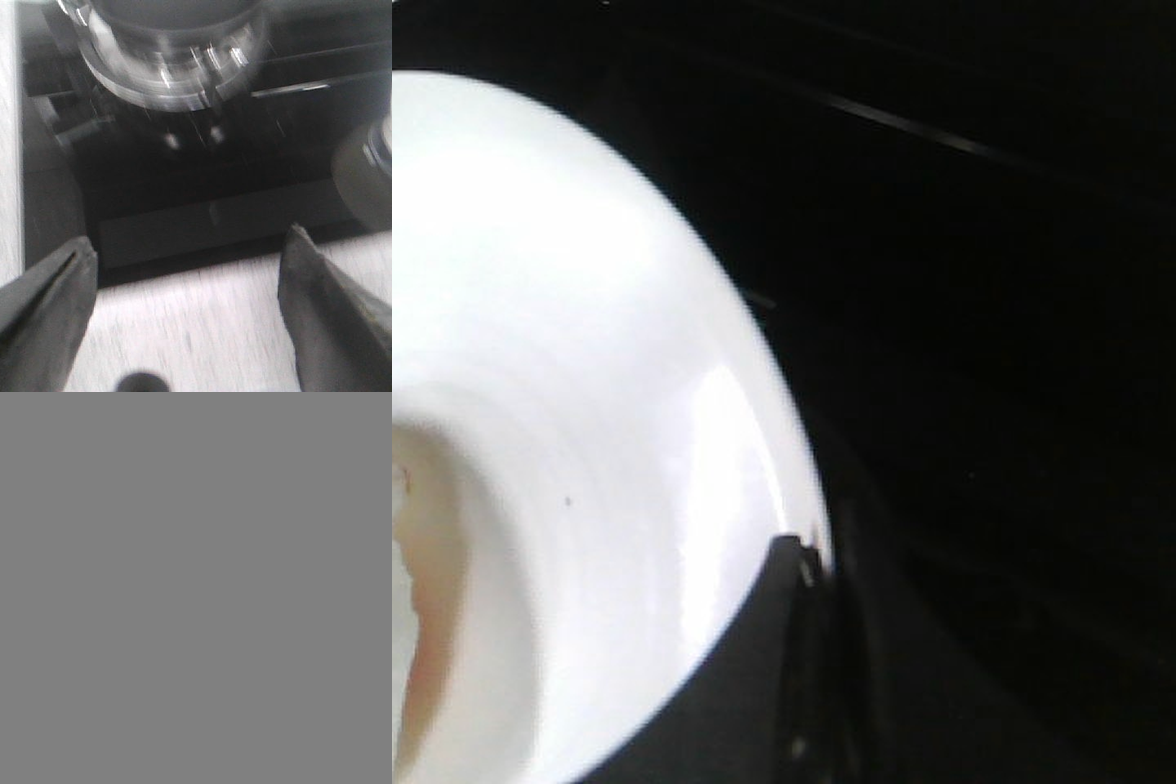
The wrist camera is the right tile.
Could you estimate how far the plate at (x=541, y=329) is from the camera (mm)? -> The depth is 152 mm.
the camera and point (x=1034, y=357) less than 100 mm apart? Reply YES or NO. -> NO
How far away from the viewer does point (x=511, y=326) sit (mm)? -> 154 mm, roughly.
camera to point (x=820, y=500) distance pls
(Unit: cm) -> Point (x=820, y=500) sits about 11.6 cm away.
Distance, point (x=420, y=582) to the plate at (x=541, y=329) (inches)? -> Around 2.1 in, point to point.
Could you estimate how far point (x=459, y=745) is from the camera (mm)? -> The depth is 151 mm.
